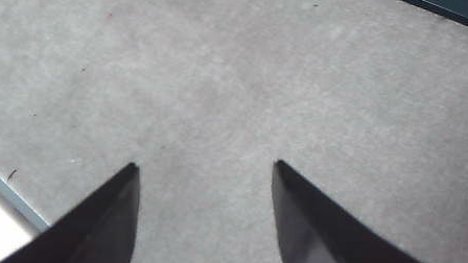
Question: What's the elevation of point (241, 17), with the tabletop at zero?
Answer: Its height is 0.0 inches.

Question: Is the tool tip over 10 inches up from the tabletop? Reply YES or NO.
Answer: NO

